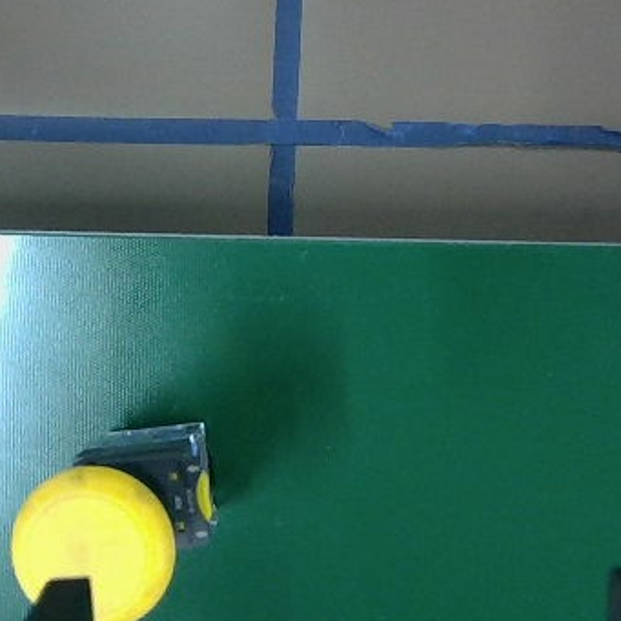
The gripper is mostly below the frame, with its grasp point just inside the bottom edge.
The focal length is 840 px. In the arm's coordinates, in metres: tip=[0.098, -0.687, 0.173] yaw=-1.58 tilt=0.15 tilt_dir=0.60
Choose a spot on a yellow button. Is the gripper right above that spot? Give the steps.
Yellow button: pixel (93, 523)
Spot straight below the gripper: (352, 486)
Error right in the picture ≈ -0.069 m
Error up in the picture ≈ -0.002 m
Picture right, in the arm's axes = (cos(yaw), sin(yaw)) = (cos(-1.58), sin(-1.58)) = (-0.009, -1.000)
Picture up, in the arm's axes = (-sin(yaw), cos(yaw)) = (1.000, -0.009)
Move = error right × picture right + error up × picture up = -0.069 × (-0.009, -1.000) + (-0.002) × (1.000, -0.009) = (-0.001, 0.069) m
Target = tip + move = (0.098, -0.687) + (-0.001, 0.069) = (0.097, -0.618) m
Distance to move = √((-0.001)² + 0.069²) = 0.069 m
Lined up (within 0.02 m)? 0.069 ≥ 0.02, so no
